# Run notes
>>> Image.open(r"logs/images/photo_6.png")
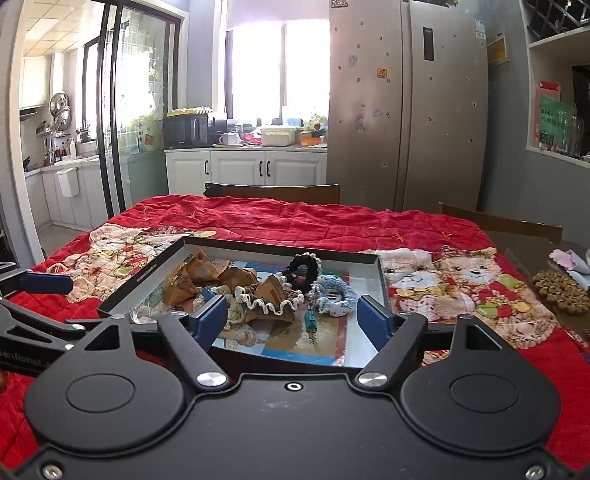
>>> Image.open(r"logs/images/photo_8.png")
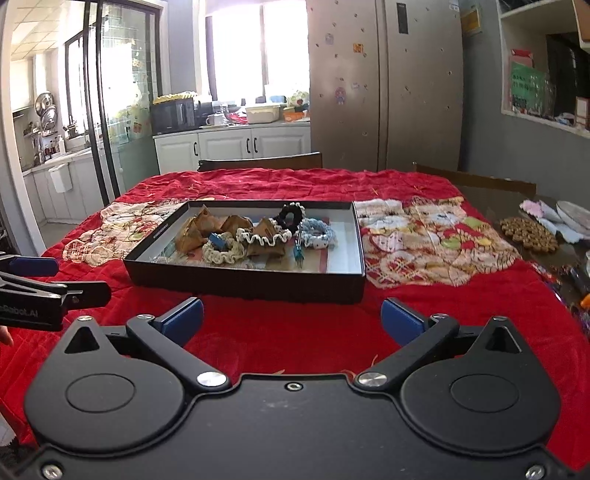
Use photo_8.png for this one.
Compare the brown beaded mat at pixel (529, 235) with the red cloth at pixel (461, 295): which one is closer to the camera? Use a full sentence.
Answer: The brown beaded mat at pixel (529, 235) and the red cloth at pixel (461, 295) differ in depth, and the closer of them is the red cloth.
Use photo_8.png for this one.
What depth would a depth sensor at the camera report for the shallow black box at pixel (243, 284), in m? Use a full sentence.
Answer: Measured from the camera, the shallow black box at pixel (243, 284) is 0.311 metres away.
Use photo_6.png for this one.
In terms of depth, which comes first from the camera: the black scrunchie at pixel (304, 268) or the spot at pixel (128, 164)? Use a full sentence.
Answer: Between the black scrunchie at pixel (304, 268) and the spot at pixel (128, 164), the one more in the foreground is the black scrunchie at pixel (304, 268).
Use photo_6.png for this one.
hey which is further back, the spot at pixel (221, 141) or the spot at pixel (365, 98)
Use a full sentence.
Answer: Seen from the camera, of the spot at pixel (221, 141) and the spot at pixel (365, 98) the further one is the spot at pixel (221, 141).
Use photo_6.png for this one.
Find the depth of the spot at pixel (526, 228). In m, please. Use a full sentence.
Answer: The range from the camera to the spot at pixel (526, 228) is 0.633 metres.
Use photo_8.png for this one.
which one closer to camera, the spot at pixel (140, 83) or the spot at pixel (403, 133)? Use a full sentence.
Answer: Weighing the spot at pixel (140, 83) against the spot at pixel (403, 133) for camera distance, the nearer is the spot at pixel (403, 133).
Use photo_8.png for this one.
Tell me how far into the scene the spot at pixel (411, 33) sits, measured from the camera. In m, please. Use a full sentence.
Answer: The scene depth at the spot at pixel (411, 33) is 1.122 metres.
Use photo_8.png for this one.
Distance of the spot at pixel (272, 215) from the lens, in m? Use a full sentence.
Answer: The estimated depth of the spot at pixel (272, 215) from the camera is 0.499 metres.
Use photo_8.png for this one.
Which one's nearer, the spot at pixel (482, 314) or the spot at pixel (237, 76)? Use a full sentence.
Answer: Comparing how far the spot at pixel (482, 314) and the spot at pixel (237, 76) are from the camera, the nearer is the spot at pixel (482, 314).
